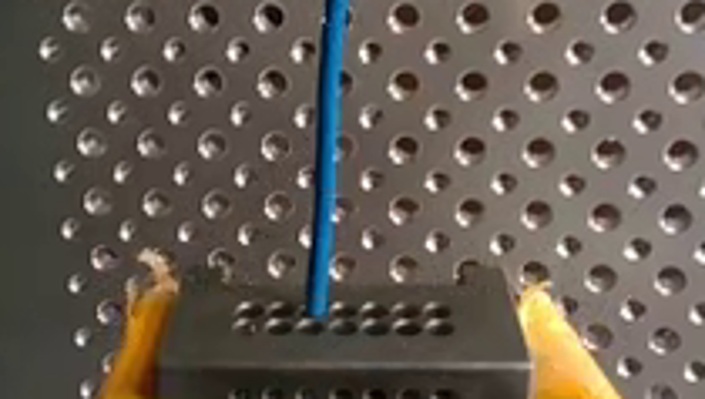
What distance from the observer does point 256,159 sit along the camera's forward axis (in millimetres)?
315

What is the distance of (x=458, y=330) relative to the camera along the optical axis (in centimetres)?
11.9

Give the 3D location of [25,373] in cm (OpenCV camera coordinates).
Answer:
(-11.5, 6.1, 35.4)

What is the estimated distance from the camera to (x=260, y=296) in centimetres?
12.6

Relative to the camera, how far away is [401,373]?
0.112 m

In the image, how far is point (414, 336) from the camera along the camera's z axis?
0.117 meters

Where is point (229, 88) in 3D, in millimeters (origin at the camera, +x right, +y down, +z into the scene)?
(-38, -34, 309)

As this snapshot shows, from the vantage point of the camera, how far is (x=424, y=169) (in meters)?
0.309

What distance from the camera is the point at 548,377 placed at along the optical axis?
12.2 centimetres

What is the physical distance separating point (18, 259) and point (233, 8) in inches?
4.56

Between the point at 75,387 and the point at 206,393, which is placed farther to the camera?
the point at 75,387

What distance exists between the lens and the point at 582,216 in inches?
12.12

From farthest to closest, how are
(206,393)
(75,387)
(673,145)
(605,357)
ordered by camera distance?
1. (75,387)
2. (605,357)
3. (673,145)
4. (206,393)

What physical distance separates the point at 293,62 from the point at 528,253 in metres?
0.093

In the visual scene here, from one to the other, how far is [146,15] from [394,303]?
207 mm

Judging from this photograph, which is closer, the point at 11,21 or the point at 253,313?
the point at 253,313

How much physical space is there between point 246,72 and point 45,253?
96mm

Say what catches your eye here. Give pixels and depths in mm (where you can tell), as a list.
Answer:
- black connector block [344, 347]: 115 mm
- blue cable [337, 75]
